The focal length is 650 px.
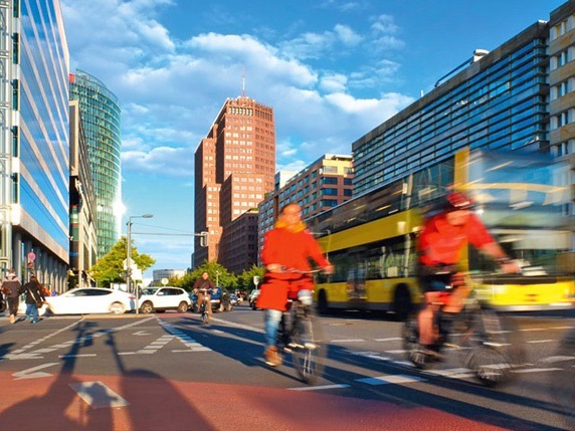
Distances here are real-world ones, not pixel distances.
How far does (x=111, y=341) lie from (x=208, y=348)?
3.24 m

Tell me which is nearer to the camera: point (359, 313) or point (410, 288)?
point (410, 288)

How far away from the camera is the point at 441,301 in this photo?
640cm

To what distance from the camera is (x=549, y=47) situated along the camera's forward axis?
65705mm

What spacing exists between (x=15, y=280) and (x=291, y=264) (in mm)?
17362

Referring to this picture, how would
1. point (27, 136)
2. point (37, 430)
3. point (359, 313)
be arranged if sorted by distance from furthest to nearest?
point (27, 136) > point (359, 313) > point (37, 430)

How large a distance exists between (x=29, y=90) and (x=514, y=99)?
2045 inches

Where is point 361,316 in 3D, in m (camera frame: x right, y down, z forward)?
(2.65, 3.64, 23.33)

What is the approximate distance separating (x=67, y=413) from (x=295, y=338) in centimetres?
259

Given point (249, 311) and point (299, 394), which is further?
point (249, 311)

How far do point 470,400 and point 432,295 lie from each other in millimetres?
1228

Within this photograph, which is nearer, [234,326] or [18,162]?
[234,326]

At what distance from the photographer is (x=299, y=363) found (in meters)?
6.83

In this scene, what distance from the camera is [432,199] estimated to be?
1767cm

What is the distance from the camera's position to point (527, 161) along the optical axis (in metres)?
15.9

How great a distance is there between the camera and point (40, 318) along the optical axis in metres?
27.8

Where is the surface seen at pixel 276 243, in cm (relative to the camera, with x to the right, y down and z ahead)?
(-11, 30, 701)

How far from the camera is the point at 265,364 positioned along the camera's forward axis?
8.47 metres

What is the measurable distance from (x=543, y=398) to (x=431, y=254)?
168 cm

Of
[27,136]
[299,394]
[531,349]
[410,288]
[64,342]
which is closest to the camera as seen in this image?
[299,394]

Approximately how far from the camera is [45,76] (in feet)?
185

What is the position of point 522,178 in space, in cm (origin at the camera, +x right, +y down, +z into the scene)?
(563, -89, 1565)

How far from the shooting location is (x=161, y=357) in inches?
385
